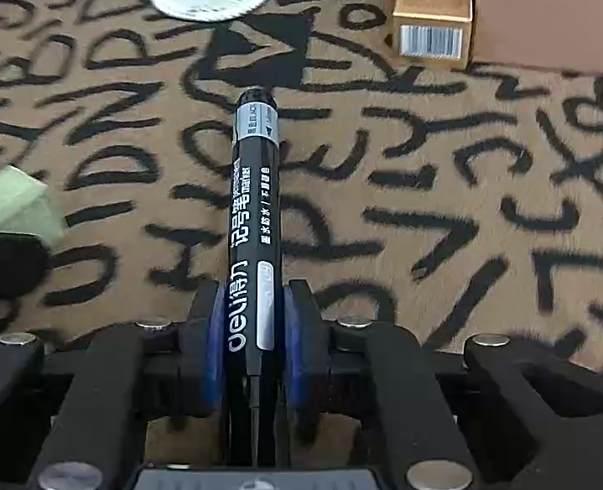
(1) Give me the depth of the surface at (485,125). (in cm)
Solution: 21.4 cm.
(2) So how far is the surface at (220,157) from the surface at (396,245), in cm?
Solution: I get 6.9 cm.
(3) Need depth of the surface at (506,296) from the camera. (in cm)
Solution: It's about 17.0 cm away.
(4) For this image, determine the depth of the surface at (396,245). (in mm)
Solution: 184 mm or so.
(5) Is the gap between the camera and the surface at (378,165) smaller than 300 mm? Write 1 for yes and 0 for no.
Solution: 1
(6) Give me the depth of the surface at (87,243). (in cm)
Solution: I'd say 19.0 cm.
